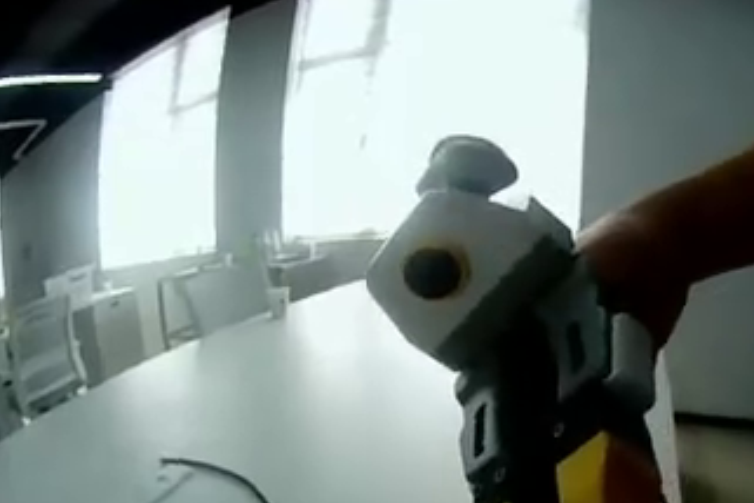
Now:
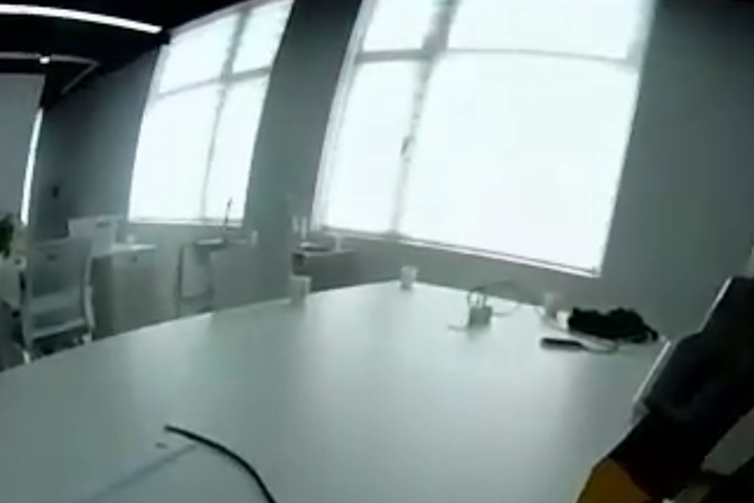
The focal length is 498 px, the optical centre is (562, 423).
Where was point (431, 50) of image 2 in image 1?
[373, 46]
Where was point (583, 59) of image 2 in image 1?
[527, 27]
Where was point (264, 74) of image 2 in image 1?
[211, 99]
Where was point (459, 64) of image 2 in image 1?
[402, 54]
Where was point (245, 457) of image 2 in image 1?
[243, 473]
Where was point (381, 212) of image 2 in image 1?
[349, 212]
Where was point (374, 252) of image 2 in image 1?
[349, 252]
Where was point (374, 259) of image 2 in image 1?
[350, 259]
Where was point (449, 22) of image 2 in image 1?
[386, 15]
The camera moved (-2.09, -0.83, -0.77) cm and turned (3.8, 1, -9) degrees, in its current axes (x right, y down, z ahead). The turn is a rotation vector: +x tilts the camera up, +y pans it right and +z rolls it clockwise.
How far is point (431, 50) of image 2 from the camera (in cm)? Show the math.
Same point in image 1: (373, 46)
Lens distortion: too large to triangulate
Depth by eye ≈ 230.8 cm
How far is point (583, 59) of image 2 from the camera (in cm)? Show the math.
Same point in image 1: (527, 27)
Lens distortion: too large to triangulate
Depth by eye ≈ 214.6 cm
